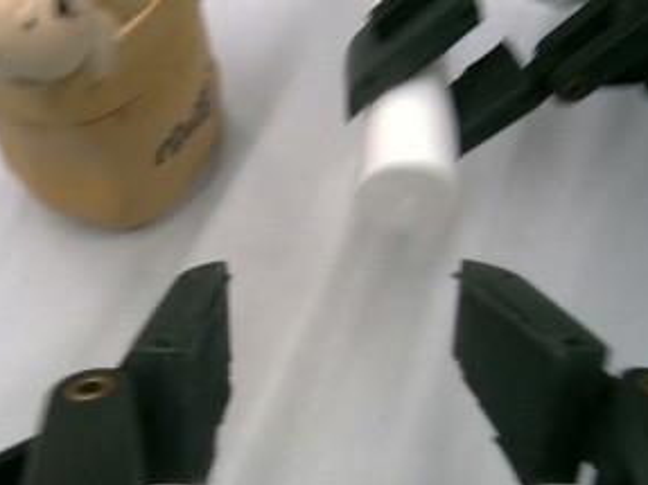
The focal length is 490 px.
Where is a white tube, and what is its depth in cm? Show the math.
Pixel: (409, 181)
Edge pixels: (363, 139), (457, 151)
Size in pixels = √((457 - 363)² + (151 - 139)²) = 95 px
Actual size ≈ 2.4 cm
Distance from the camera = focal length · actual size / size in pixels = 490 · 2.4 / 95 = 12.4 cm
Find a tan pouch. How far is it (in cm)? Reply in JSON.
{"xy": [107, 140], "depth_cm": 14.3}
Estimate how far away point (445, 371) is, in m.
0.171
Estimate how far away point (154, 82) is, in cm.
14.0
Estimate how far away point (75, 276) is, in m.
0.182
